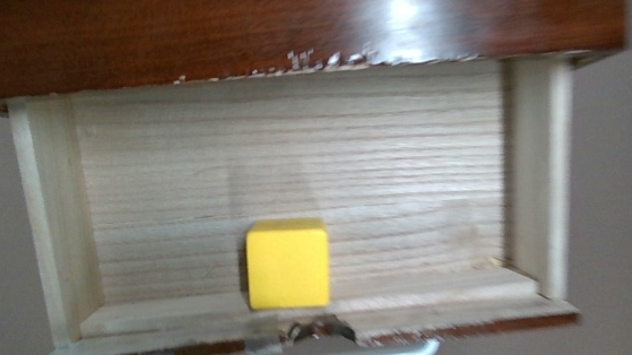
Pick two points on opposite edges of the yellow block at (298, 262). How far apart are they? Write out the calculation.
Real span ~ 4.9 cm
Edges: (248, 265), (328, 261)
Apparent span = sqrt((328 - 248)**2 + (265 - 261)**2) = 80 px
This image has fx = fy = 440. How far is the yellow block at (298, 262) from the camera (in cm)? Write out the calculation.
Depth = focal length * real span / apparent span = 440 * 4.9 / 80 = 26.9 cm
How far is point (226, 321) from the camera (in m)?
0.27
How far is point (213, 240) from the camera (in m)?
0.31
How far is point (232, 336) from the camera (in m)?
0.26
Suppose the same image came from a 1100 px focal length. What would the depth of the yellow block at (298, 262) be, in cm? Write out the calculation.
Depth = focal length * real span / apparent span = 1100 * 4.9 / 80 = 67.4 cm
